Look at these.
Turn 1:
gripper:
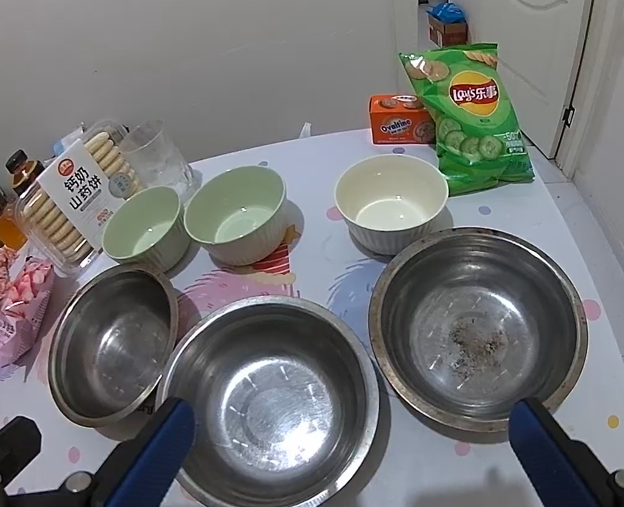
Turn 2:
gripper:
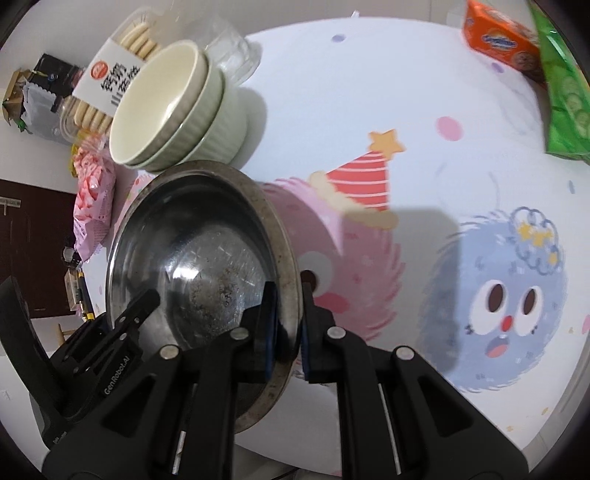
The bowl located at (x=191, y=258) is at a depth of 17.6 cm.
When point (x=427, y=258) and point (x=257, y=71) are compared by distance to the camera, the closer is point (x=427, y=258).
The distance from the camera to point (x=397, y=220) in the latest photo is 15.1 cm.
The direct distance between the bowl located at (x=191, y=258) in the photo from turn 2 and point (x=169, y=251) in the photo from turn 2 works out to 2.3 cm.
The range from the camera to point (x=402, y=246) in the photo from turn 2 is 14.8 cm.
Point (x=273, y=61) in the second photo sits 20.4 cm from the camera.
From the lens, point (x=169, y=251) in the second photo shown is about 17.8 cm away.
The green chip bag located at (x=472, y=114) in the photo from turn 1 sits 37.7 cm from the camera.
